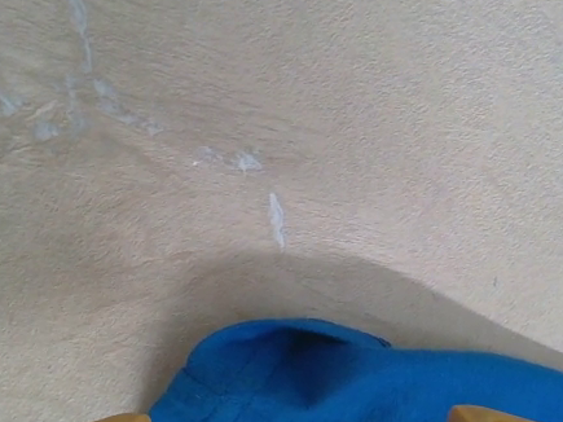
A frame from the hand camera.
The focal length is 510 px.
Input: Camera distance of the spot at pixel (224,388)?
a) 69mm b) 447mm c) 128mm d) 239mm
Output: c)
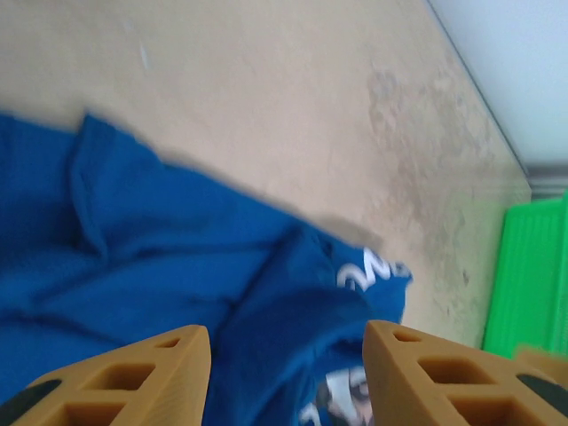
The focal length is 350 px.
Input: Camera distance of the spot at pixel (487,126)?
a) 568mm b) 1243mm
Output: a)
